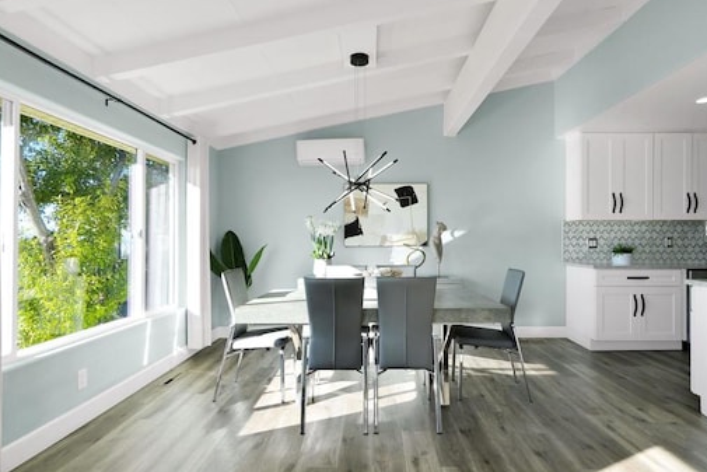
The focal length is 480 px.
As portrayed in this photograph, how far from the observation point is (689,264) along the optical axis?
5.02 m

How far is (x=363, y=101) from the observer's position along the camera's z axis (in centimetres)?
501

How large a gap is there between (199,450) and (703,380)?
3072 mm

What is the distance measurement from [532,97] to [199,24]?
3865 millimetres

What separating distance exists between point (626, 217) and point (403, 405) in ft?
10.7

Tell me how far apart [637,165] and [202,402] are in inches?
183

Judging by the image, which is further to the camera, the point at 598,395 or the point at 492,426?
the point at 598,395

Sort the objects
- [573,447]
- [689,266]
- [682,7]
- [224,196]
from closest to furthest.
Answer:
[573,447] < [682,7] < [689,266] < [224,196]

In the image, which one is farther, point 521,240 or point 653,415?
point 521,240

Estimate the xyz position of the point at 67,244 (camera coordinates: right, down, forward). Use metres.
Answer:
(-1.82, 0.06, 3.17)

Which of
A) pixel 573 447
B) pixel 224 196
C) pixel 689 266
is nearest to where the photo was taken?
pixel 573 447

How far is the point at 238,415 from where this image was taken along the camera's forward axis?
122 inches

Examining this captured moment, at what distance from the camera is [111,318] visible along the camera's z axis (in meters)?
3.68

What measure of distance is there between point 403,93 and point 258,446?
3646 mm

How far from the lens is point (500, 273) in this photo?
5.36 metres

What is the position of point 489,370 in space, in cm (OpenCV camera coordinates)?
(117, 116, 404)

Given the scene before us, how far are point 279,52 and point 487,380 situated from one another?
297cm

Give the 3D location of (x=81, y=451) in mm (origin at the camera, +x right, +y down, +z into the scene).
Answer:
(-1443, 1151, 2625)

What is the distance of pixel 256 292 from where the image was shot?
555 centimetres

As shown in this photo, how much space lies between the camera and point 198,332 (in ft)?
15.7

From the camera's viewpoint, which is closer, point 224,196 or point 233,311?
point 233,311

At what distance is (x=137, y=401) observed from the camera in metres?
3.45

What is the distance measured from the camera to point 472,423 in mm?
2851
